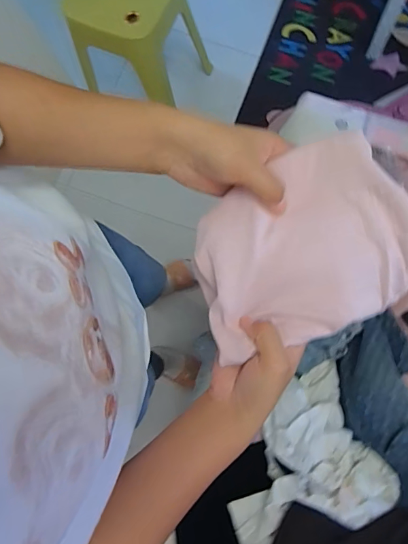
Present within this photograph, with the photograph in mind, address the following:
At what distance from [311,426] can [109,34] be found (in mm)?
1306

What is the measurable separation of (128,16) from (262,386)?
1331 mm

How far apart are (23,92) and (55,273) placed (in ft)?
0.580

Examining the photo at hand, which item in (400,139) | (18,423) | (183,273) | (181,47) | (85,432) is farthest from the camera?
(181,47)

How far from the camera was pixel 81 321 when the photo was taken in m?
0.306

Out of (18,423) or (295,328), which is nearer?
(18,423)

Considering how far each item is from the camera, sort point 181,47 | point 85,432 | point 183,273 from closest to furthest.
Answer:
point 85,432 → point 183,273 → point 181,47

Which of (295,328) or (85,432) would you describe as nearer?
(85,432)

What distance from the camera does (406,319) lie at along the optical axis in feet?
2.551

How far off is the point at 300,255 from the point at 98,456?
9.06 inches

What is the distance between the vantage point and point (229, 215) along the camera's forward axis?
38.7cm

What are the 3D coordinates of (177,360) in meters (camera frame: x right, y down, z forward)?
(-0.085, 0.334, 1.543)

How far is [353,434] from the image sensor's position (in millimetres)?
800

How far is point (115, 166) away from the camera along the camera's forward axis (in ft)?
1.312

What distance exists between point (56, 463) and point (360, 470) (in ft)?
2.274

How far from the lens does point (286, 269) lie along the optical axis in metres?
0.366

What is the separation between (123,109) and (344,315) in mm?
272

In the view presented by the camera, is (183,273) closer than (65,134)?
No

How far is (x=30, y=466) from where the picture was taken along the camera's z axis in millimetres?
244

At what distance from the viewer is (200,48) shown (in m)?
1.465

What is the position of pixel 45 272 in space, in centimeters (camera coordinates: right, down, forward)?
(-10.1, 0.0, 28.0)

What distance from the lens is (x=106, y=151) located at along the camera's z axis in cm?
38.6

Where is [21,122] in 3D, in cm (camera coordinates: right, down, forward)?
(-15.1, -12.7, 36.6)
